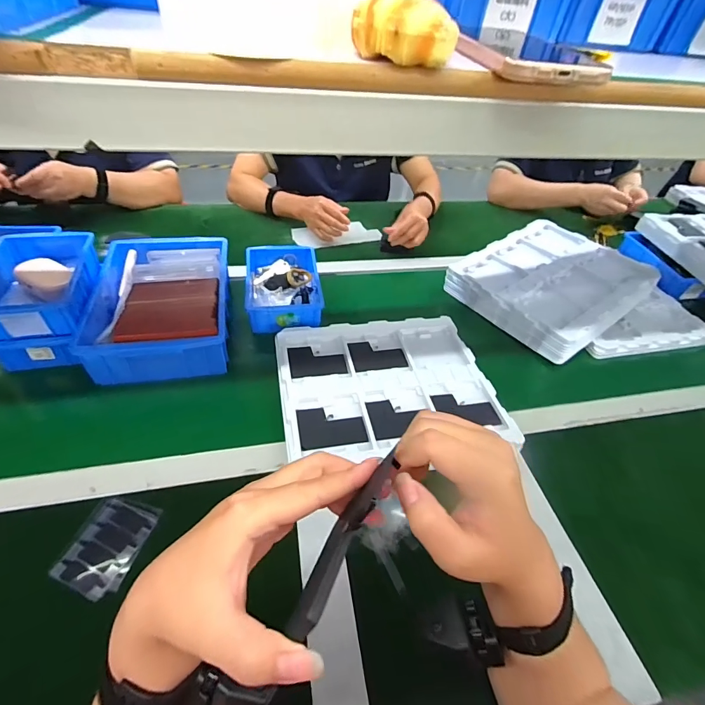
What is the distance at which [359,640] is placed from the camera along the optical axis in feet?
1.28

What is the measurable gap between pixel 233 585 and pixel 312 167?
3.663 feet

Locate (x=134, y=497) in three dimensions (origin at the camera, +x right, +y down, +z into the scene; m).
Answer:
(-0.266, 0.177, 0.476)

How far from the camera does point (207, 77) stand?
240mm

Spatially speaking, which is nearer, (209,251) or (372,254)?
(209,251)

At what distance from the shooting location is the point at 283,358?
625 millimetres

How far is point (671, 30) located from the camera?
0.43 m

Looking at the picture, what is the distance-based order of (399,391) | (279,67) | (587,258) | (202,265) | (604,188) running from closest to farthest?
(279,67) → (399,391) → (202,265) → (587,258) → (604,188)

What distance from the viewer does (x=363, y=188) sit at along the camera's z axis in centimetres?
116.1

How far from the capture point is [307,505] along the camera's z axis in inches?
8.25

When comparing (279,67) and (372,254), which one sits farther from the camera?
(372,254)

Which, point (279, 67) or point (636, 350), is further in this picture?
point (636, 350)

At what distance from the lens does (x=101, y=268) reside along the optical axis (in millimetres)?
680

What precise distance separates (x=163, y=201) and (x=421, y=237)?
0.67 m

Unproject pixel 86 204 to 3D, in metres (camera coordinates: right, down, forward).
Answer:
(-0.635, -0.352, 0.930)

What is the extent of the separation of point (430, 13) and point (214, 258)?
1.853 ft

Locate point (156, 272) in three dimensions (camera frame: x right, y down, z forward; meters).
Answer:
(-0.340, -0.139, 0.676)

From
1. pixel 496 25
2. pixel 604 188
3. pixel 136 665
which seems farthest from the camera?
pixel 604 188

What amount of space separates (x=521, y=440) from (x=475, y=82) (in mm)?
438

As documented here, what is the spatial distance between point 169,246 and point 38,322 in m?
0.26

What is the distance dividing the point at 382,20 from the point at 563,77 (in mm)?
126

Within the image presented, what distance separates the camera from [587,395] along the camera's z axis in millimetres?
788

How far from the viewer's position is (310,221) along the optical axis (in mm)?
904
